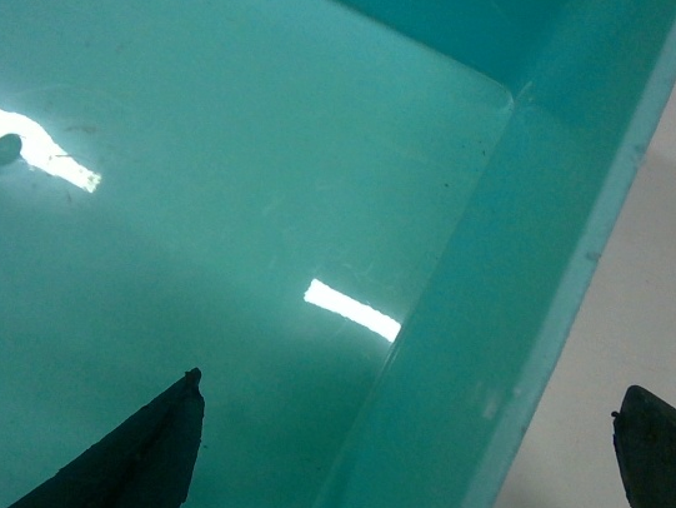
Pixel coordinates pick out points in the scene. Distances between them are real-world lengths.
[INFO] range the point at (574, 288) to the point at (64, 68): 7.4 in
[INFO] lens-to-point at (365, 262) distance: 6.7 in
[INFO] the point at (64, 68)/the point at (570, 248) closer to camera: The point at (570, 248)
[INFO] camera-to-point at (154, 71) distance: 7.3 in
